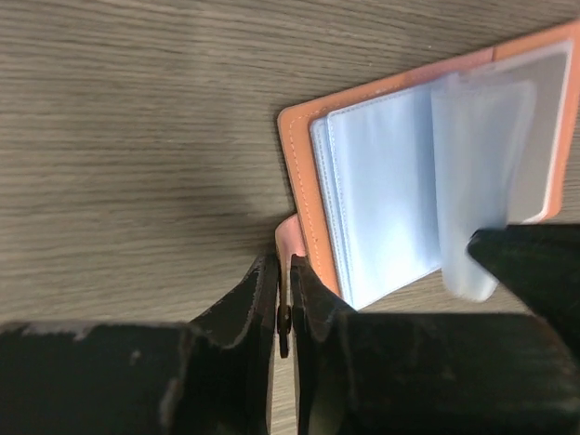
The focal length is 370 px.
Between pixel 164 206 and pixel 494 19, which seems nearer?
pixel 164 206

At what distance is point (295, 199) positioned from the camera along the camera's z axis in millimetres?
147

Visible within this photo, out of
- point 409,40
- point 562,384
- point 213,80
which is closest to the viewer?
point 562,384

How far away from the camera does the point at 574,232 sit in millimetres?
115

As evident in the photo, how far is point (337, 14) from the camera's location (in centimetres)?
12.7

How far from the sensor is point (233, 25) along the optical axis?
116mm

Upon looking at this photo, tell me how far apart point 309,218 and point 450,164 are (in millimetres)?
62

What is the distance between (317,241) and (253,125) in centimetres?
5.4

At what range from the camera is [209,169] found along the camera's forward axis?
0.431ft

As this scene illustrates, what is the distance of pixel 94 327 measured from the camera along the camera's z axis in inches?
1.34

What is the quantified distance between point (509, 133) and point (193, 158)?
12.6 centimetres

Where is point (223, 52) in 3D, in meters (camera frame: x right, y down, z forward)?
(-0.022, -0.053, 0.118)

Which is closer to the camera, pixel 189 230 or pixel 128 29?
pixel 128 29

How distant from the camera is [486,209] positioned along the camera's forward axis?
151 mm

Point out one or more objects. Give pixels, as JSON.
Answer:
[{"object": "clear sleeve", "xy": [477, 164]}]

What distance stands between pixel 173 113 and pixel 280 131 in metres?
0.04

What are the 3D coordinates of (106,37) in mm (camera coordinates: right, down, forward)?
(-53, -52, 105)

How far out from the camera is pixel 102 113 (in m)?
0.11
